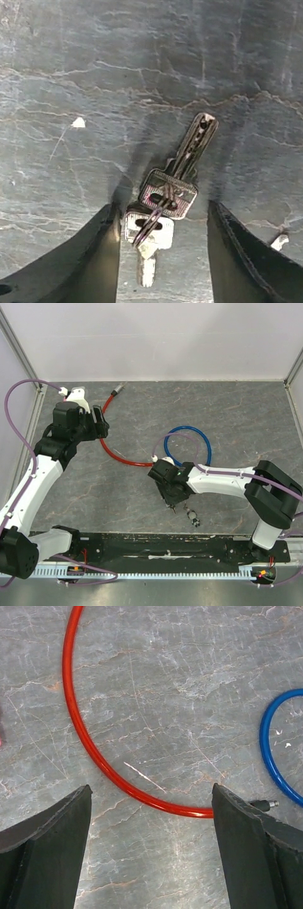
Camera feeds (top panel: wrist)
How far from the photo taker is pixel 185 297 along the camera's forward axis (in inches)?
6.94

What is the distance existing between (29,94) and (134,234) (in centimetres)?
6.4

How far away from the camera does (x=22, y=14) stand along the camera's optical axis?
11.7cm

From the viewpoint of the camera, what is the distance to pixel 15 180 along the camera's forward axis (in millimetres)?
148

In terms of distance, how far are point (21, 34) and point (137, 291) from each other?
114 mm

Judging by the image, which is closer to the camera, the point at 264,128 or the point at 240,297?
the point at 240,297

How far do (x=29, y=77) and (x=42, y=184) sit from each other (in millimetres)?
41

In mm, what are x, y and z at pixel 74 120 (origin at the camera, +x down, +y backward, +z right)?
(-10, -134, -24)

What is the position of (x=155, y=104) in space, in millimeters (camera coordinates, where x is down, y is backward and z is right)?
(-14, -129, 1)

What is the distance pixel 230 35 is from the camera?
0.116m

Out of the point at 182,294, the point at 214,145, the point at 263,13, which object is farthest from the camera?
the point at 182,294

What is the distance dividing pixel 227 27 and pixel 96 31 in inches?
1.45

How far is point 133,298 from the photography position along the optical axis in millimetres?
179

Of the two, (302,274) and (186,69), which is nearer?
(302,274)

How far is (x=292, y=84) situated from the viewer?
4.83 inches

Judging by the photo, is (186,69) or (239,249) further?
(186,69)

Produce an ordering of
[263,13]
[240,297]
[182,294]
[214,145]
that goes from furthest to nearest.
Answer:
[182,294] > [214,145] > [263,13] > [240,297]

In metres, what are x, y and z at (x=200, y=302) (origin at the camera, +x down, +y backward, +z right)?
(0.066, -0.178, 0.021)

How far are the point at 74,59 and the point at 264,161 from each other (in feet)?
0.227

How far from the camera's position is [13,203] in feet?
0.504

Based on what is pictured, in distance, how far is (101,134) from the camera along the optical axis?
5.35 inches

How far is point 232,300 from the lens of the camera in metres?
0.089
